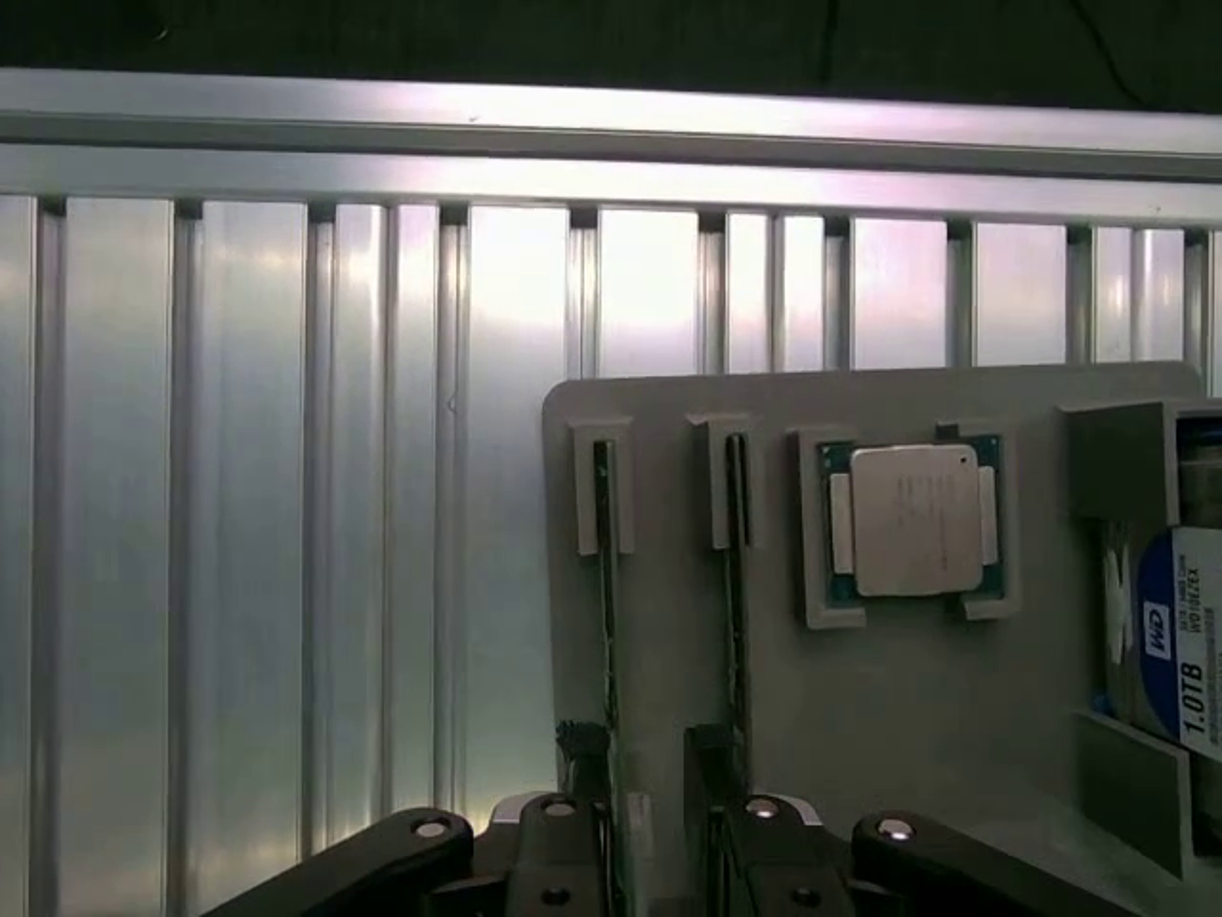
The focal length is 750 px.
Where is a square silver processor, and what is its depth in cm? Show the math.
Location: (913, 491)
Opposite edges: (914, 445), (918, 594)
Apparent size = sqrt((918 - 914)**2 + (594 - 445)**2) = 149 px
Real size ~ 4.3 cm
Distance = focal length * real size / apparent size = 750 * 4.3 / 149 = 21.6 cm
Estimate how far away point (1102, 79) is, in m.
1.147
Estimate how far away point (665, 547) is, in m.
0.222
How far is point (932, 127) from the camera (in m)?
0.238
